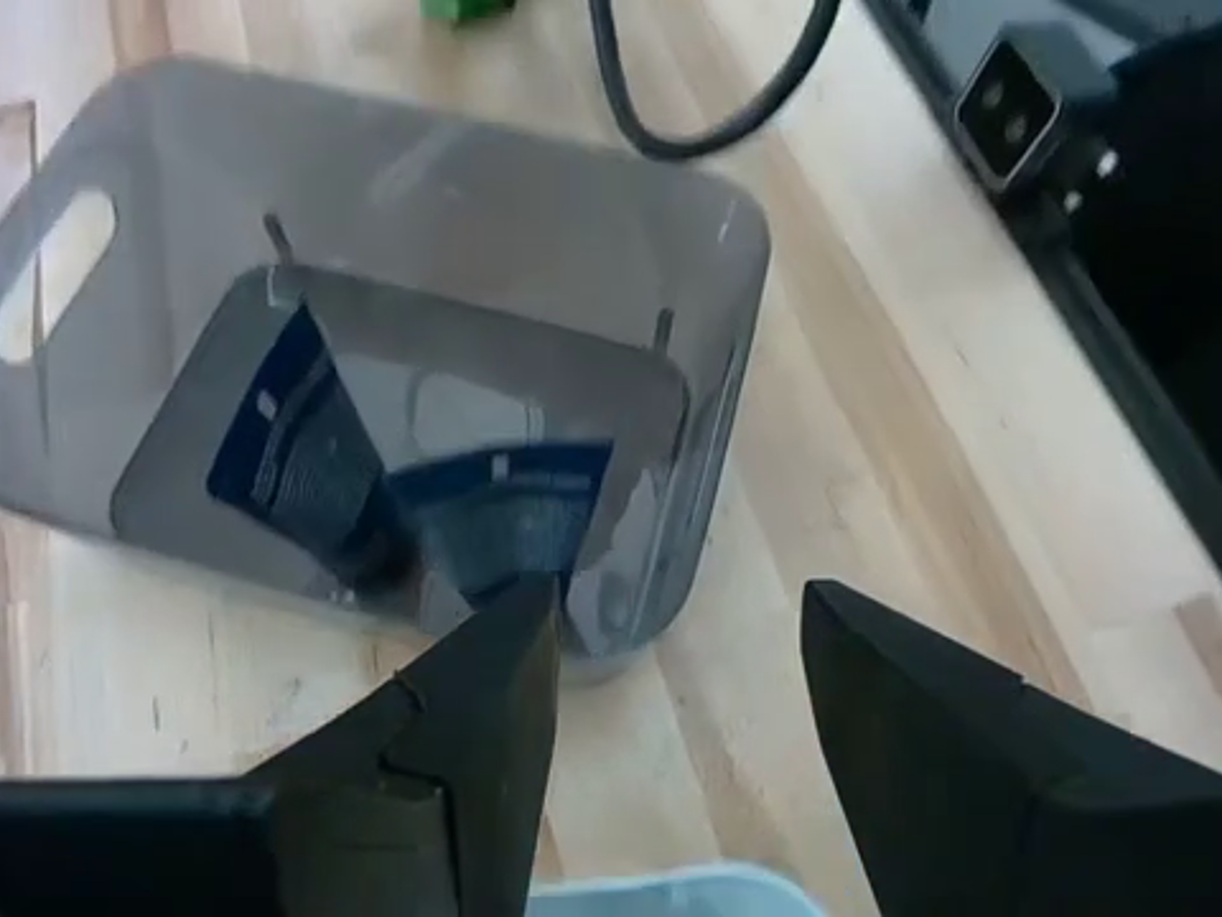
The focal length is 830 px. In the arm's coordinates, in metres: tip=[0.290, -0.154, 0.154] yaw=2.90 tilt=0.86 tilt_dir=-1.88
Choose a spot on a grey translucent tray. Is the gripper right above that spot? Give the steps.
Grey translucent tray: pixel (337, 383)
Going straight down, the gripper lands at: (610, 780)
Gap right in the picture ≈ -0.070 m
Gap up in the picture ≈ 0.076 m
Picture right, in the arm's axes = (cos(yaw), sin(yaw)) = (cos(2.90), sin(2.90)) = (-0.971, 0.239)
Picture up, in the arm's axes = (-sin(yaw), cos(yaw)) = (-0.239, -0.971)
Move = gap right * picture right + gap up * picture up = -0.070 * (-0.971, 0.239) + 0.076 * (-0.239, -0.971) = (0.050, -0.091) m
Goal = tip + move = (0.290, -0.154) + (0.050, -0.091) = (0.340, -0.245) m
Distance to move = sqrt(0.050^2 + (-0.091)^2) = 0.104 m
Lined up (within 0.02 m)? 0.104 >= 0.02, so no
